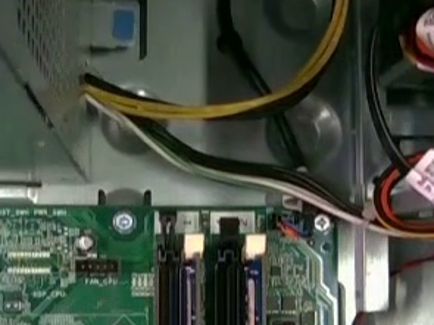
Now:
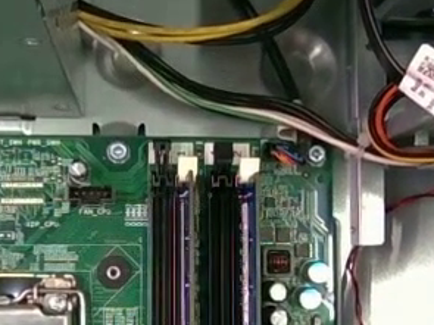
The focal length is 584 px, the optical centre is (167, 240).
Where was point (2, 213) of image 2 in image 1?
[9, 284]
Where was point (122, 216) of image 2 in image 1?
[128, 286]
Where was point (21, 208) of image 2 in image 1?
[28, 277]
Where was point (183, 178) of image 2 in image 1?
[189, 256]
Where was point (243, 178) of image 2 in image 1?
[249, 255]
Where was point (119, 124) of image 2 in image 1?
[125, 191]
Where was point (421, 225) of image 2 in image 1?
[425, 287]
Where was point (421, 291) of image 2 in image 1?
out of view
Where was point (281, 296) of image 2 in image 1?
out of view
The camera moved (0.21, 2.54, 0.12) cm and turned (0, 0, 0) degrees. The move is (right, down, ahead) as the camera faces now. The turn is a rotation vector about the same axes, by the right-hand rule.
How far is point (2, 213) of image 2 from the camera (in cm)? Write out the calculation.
In image 1: (9, 284)
Lens distortion: small
With the camera's turn undone = (9, 284) rotated by (0, 0, 0) degrees = (9, 284)
Parallax in y = 284 - 213 = 71 px
Pixels from centre = 284 - 240 = 44 px
Depth = (focal length · move down - pixels from centre · move ahead) / parallax = (584 · 2.54 - 44 · 0.12) / 71 = (1483.36 - 5.28) / 71 = 1478.08 / 71 = 20.8 cm
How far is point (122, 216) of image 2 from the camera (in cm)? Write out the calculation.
In image 1: (128, 286)
Lens distortion: small
With the camera's turn undone = (128, 286) rotated by (0, 0, 0) degrees = (128, 286)
Parallax in y = 286 - 216 = 70 px
Pixels from centre = 286 - 240 = 46 px
Depth = (focal length · move down - pixels from centre · move ahead) / parallax = (584 · 2.54 - 46 · 0.12) / 70 = (1483.36 - 5.52) / 70 = 1477.84 / 70 = 21.1 cm
